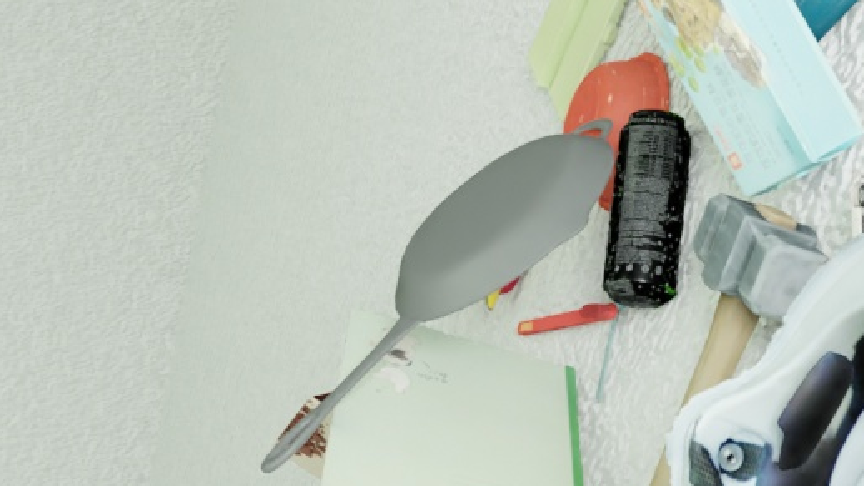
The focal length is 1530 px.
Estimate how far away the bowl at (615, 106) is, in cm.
119.9
